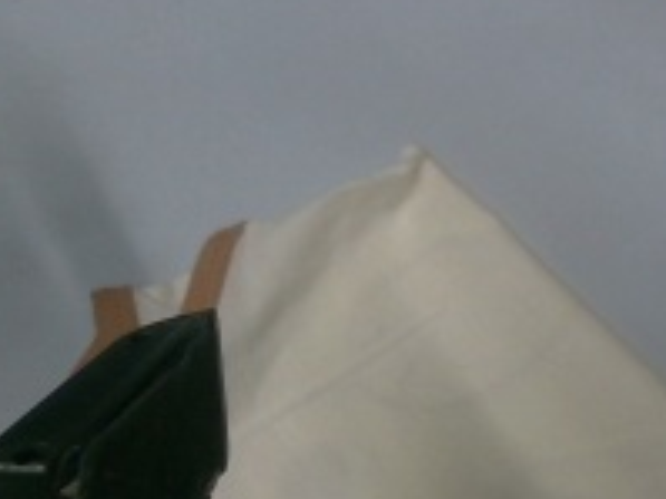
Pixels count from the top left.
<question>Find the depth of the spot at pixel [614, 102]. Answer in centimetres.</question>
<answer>25.1 centimetres</answer>
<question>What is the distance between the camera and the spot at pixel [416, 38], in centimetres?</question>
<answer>29.5 centimetres</answer>
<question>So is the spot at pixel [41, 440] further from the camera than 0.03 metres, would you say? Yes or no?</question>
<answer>Yes</answer>
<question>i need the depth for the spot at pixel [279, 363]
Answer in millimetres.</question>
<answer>216 millimetres</answer>
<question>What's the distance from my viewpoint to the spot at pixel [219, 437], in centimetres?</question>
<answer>9.2 centimetres</answer>
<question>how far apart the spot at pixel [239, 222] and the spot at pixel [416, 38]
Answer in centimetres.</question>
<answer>10.7 centimetres</answer>
